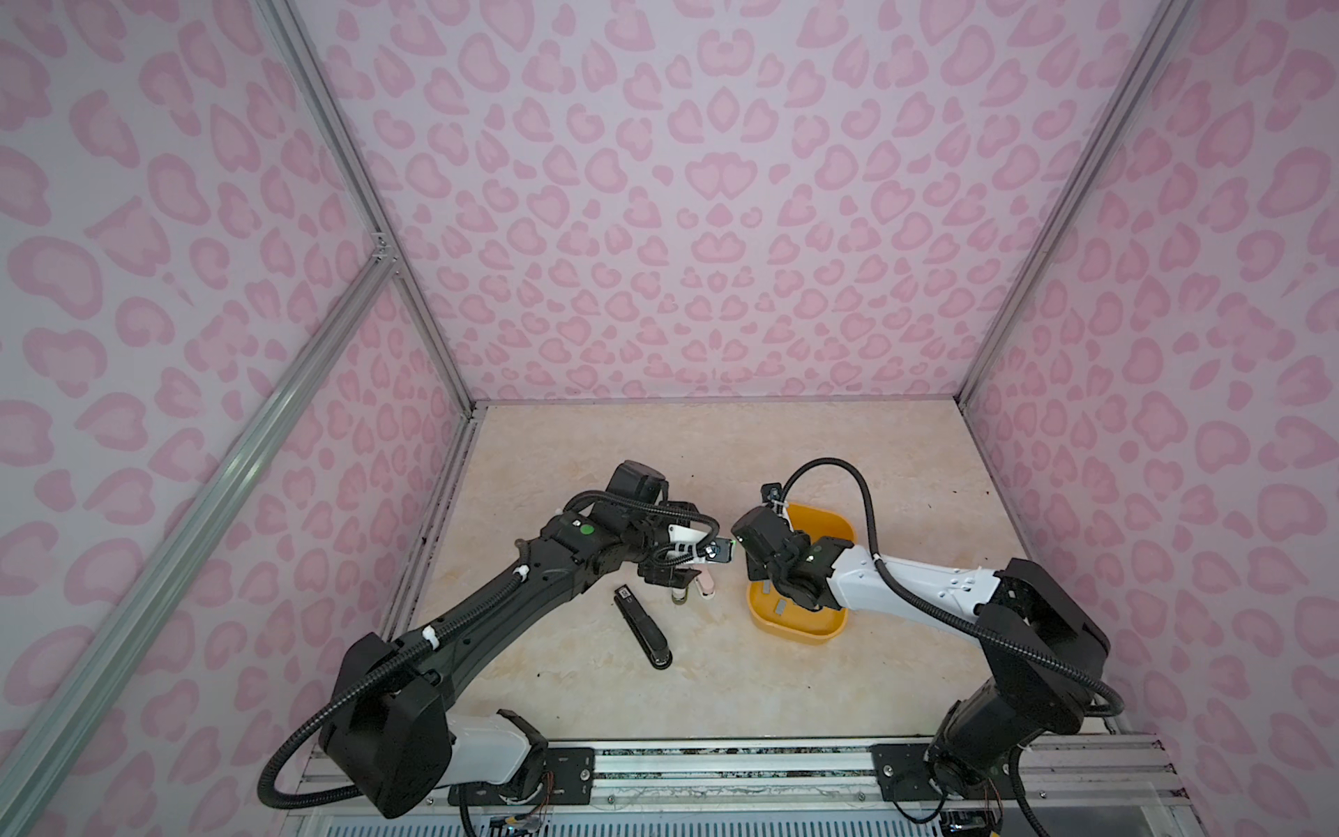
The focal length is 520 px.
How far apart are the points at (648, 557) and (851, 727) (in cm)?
43.0
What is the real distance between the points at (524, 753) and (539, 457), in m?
0.622
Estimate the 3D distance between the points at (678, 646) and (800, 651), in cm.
20.2
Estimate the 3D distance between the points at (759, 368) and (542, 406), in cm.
51.9
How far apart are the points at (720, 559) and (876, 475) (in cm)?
56.8
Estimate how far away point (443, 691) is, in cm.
42.8
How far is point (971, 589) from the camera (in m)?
0.497
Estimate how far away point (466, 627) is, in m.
0.460
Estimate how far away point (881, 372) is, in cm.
121.9
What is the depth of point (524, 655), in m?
0.866
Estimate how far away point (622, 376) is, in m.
1.222
